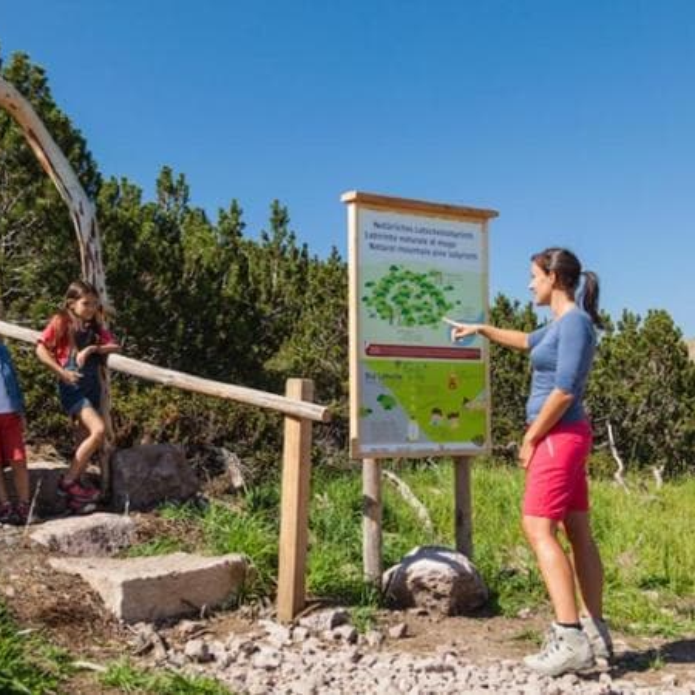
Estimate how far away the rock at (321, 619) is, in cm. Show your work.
Opposite edges: (299, 625), (348, 611)
Physical span ~ 25.7 cm
Span in the image = sqrt((348 - 299)**2 + (625 - 611)**2) = 51 px
Focal length ~ 940 px
Depth = focal length * physical span / span in the image = 940 * 25.7 / 51 = 473.7 cm
